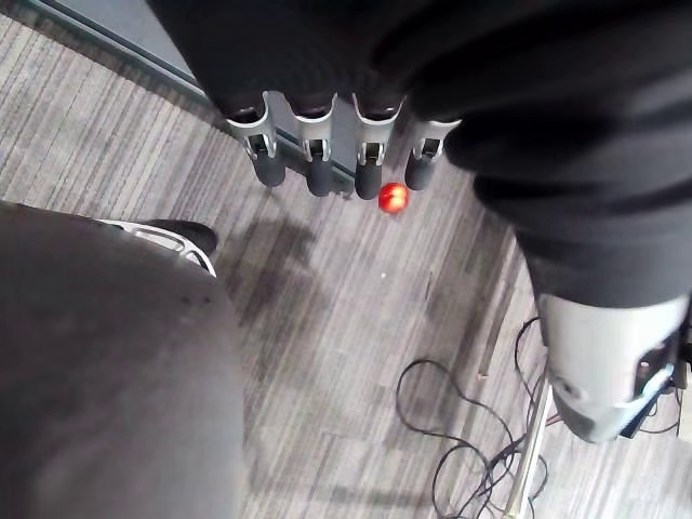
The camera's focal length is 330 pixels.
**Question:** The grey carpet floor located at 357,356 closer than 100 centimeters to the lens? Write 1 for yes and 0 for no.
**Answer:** 1

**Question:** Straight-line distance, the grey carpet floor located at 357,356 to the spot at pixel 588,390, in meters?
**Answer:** 0.630 meters

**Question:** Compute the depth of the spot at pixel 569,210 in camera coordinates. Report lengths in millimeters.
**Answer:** 64 millimeters

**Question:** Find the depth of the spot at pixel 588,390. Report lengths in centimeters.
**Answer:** 10.6 centimeters

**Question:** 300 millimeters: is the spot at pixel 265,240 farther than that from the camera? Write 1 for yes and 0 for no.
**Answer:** 1

